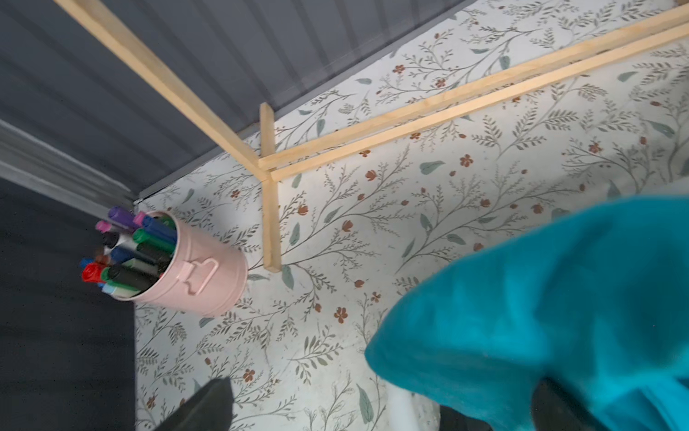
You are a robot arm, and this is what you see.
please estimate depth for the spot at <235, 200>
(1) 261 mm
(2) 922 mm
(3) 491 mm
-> (3) 491 mm
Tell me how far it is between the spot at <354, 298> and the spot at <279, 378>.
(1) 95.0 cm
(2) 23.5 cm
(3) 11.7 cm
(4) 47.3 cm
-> (3) 11.7 cm
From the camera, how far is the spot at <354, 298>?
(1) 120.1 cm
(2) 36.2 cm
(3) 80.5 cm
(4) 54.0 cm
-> (2) 36.2 cm
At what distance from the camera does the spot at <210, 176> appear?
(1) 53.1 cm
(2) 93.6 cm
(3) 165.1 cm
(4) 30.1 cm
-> (1) 53.1 cm
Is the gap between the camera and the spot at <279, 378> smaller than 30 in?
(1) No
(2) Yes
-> (2) Yes
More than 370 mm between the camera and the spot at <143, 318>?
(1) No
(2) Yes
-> (2) Yes
